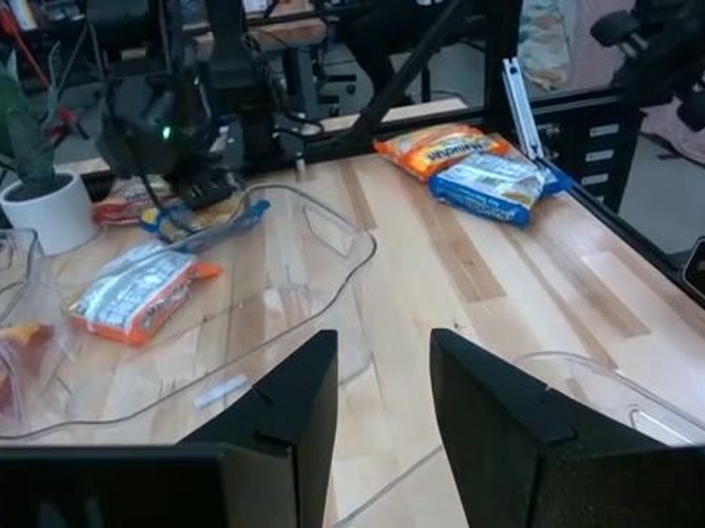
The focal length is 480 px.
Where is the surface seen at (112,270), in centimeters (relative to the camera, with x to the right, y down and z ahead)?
(-25.1, 0.7, 48.7)

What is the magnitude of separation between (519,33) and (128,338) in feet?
2.162

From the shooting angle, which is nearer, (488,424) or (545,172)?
(488,424)

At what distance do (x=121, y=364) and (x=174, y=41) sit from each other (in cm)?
30.2

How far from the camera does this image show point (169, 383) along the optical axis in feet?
1.296

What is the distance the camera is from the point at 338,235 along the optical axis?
1.837 ft

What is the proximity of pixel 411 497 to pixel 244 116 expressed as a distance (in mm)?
549

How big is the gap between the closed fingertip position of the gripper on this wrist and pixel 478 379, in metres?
0.034

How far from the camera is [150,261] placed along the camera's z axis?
0.495 metres

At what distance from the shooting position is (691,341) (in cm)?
37.9

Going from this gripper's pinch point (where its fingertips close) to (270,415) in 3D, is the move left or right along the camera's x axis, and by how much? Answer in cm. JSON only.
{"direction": "left", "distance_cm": 1.8}

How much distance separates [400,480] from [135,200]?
1.645 feet

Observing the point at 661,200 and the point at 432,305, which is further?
the point at 661,200

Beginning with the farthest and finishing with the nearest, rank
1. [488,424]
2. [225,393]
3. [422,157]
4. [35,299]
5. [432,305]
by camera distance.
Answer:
[422,157] > [35,299] > [432,305] > [225,393] > [488,424]

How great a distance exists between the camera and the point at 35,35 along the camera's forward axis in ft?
10.397

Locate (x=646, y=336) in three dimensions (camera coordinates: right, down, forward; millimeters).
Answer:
(237, 59, 386)

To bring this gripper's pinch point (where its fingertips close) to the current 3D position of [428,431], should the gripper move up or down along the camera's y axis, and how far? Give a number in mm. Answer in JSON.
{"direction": "down", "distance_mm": 98}

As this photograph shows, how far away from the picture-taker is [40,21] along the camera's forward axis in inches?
123.87

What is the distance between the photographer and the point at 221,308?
0.470 meters

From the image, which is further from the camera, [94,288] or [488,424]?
[94,288]

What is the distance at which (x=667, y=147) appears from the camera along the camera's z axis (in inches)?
109.79

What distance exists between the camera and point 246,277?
0.509 meters

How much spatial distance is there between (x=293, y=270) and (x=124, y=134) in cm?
20.9

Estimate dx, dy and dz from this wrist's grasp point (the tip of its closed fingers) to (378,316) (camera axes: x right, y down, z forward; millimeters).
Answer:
(17, 28, 330)

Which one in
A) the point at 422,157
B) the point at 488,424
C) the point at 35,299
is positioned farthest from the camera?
the point at 422,157

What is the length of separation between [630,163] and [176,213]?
0.751m

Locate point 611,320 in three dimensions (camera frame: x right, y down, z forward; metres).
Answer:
(0.218, 0.048, 0.405)
